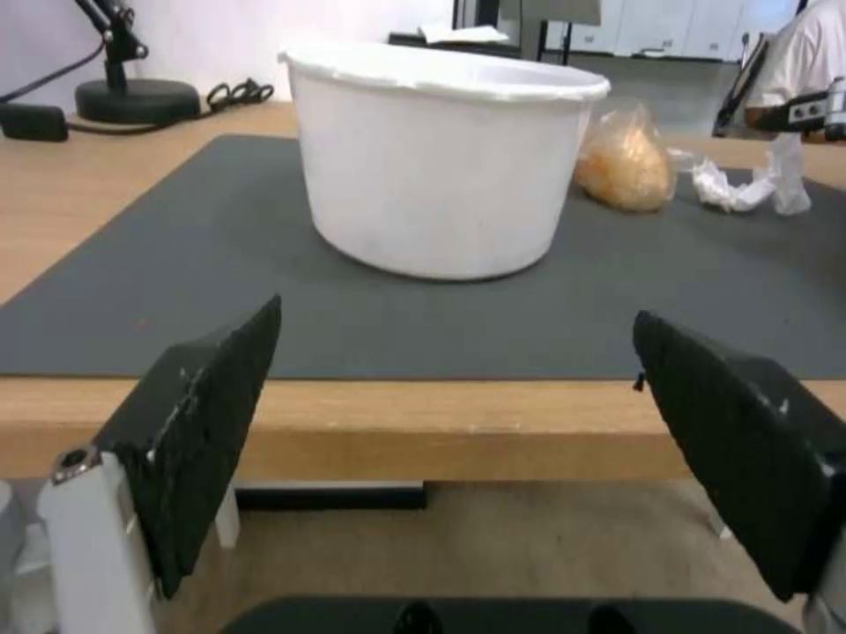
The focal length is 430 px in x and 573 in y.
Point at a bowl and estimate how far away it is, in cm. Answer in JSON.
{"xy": [441, 168], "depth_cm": 23.4}
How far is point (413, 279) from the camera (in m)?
0.275
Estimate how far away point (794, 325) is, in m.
0.269
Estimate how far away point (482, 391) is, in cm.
20.5
